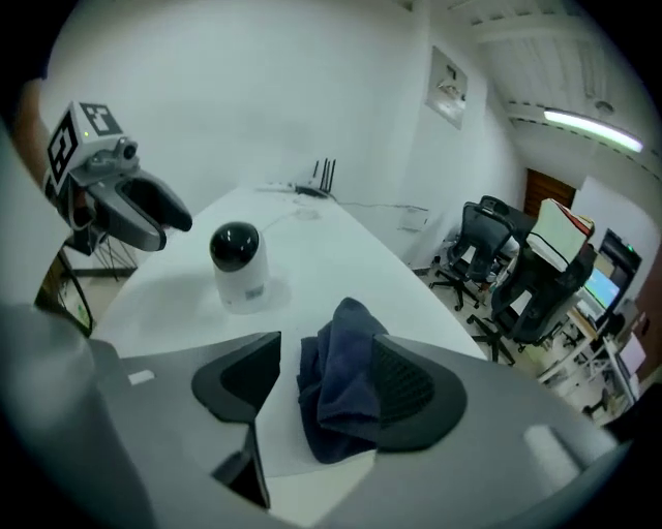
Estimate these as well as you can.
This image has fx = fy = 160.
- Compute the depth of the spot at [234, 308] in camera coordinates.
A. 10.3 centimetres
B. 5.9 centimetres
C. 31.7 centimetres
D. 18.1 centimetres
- D. 18.1 centimetres
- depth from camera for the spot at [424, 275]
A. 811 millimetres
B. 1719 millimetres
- B. 1719 millimetres
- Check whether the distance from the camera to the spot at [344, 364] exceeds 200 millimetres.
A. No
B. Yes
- A. No
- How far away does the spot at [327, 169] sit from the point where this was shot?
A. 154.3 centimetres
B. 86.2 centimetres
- B. 86.2 centimetres
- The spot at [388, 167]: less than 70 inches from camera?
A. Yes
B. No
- A. Yes
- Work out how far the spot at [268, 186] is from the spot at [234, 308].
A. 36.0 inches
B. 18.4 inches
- A. 36.0 inches
